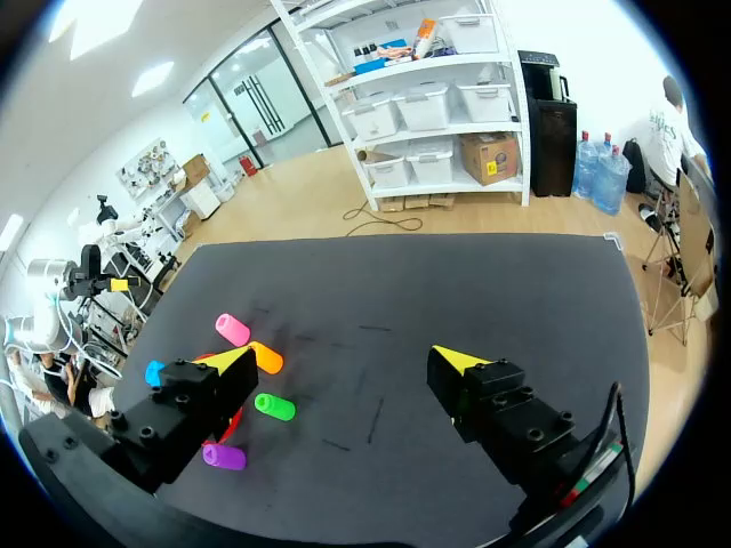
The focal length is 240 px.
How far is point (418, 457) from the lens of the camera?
0.18 meters

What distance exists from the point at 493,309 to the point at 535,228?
4.014 ft

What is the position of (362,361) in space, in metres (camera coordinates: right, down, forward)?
(0.014, 0.119, 0.289)

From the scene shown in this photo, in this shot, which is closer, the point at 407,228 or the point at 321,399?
the point at 321,399

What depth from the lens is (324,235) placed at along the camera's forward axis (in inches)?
68.27

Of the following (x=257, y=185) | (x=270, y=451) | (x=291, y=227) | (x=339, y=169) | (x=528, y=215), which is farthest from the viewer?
(x=257, y=185)

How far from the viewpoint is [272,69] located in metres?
2.31

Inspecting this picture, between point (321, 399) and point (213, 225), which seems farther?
point (213, 225)

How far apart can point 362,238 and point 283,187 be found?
8.480ft

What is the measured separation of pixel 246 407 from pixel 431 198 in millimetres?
1534

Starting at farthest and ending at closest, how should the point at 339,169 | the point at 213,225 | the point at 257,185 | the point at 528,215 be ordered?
the point at 257,185, the point at 213,225, the point at 339,169, the point at 528,215

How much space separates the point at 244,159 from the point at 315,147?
4.067 ft

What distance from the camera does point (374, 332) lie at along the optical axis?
31.2cm

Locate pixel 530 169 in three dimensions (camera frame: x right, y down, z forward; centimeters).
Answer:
(115.1, -62.8, 114.4)

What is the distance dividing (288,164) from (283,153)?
0.29 metres

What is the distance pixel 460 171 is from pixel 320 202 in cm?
122.7

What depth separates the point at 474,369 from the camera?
72 mm

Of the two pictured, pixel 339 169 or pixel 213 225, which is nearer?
pixel 339 169

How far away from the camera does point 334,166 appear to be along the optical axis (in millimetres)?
2588

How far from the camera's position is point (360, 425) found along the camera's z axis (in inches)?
9.18

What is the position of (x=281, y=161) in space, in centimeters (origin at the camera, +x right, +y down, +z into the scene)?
(-113.7, -171.6, 355.5)

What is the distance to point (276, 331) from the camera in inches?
14.76

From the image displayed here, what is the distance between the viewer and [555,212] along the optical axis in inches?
42.11
